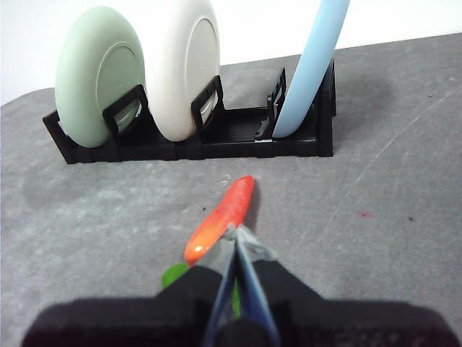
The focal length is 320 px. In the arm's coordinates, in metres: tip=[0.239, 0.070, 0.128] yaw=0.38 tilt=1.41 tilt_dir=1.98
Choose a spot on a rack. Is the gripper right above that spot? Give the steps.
Rack: pixel (236, 133)
Going straight down, the gripper lands: below the picture
Gap right in the picture ≈ -0.017 m
Gap up in the picture ≈ 0.331 m
Picture right, in the arm's axes = (cos(yaw), sin(yaw)) = (cos(0.38), sin(0.38)) = (0.929, 0.371)
Picture up, in the arm's axes = (-sin(yaw), cos(yaw)) = (-0.371, 0.929)
Move = gap right × picture right + gap up × picture up = -0.017 × (0.929, 0.371) + 0.331 × (-0.371, 0.929) = (-0.139, 0.301) m
Goal = tip + move = (0.239, 0.070) + (-0.139, 0.301) = (0.100, 0.371) m
Distance to move = √((-0.139)² + 0.301²) = 0.332 m
Lined up (within 0.02 m)? 0.332 ≥ 0.02, so no
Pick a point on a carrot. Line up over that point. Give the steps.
Carrot: pixel (232, 209)
Going straight down, the gripper lands: below the picture
Gap right in the picture ≈ -0.019 m
Gap up in the picture ≈ 0.137 m
Picture right, in the arm's axes = (cos(yaw), sin(yaw)) = (cos(0.38), sin(0.38)) = (0.929, 0.371)
Picture up, in the arm's axes = (-sin(yaw), cos(yaw)) = (-0.371, 0.929)
Move = gap right × picture right + gap up × picture up = -0.019 × (0.929, 0.371) + 0.137 × (-0.371, 0.929) = (-0.068, 0.120) m
Goal = tip + move = (0.239, 0.070) + (-0.068, 0.120) = (0.171, 0.190) m
Distance to move = √((-0.068)² + 0.120²) = 0.138 m
Lined up to begin with (within 0.02 m)? 0.138 ≥ 0.02, so no
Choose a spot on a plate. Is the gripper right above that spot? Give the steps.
Plate: pixel (102, 61)
Going straight down, the gripper lands: below the picture
Gap right in the picture ≈ -0.168 m
Gap up in the picture ≈ 0.328 m
Picture right, in the arm's axes = (cos(yaw), sin(yaw)) = (cos(0.38), sin(0.38)) = (0.929, 0.371)
Picture up, in the arm's axes = (-sin(yaw), cos(yaw)) = (-0.371, 0.929)
Move = gap right × picture right + gap up × picture up = -0.168 × (0.929, 0.371) + 0.328 × (-0.371, 0.929) = (-0.278, 0.242) m
Goal = tip + move = (0.239, 0.070) + (-0.278, 0.242) = (-0.039, 0.312) m
Distance to move = √((-0.278)² + 0.242²) = 0.369 m
Lined up (within 0.02 m)? 0.369 ≥ 0.02, so no
